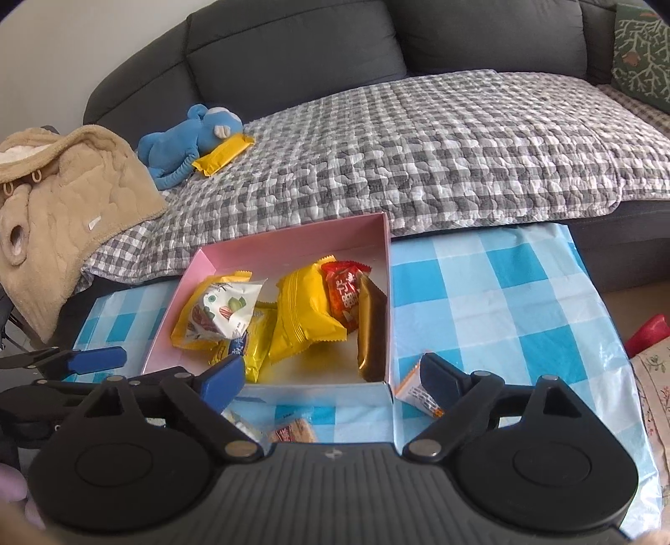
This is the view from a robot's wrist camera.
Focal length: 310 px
Find the depth of the gold bar packet at (371, 327). Round it. 25 cm.
Find the depth of the red packet at (344, 294). Round it. 28 cm.
Find the depth of the pink box at (293, 245). Round it. 38 cm.
Find the depth of the white pecan packet at (226, 310). Round it. 27 cm.
Find the depth of the surface at (174, 165). Round it. 63 cm.
Find the depth of the surface at (350, 245). Round it. 37 cm.
i need the depth for the surface at (144, 138)
Round it. 65 cm.
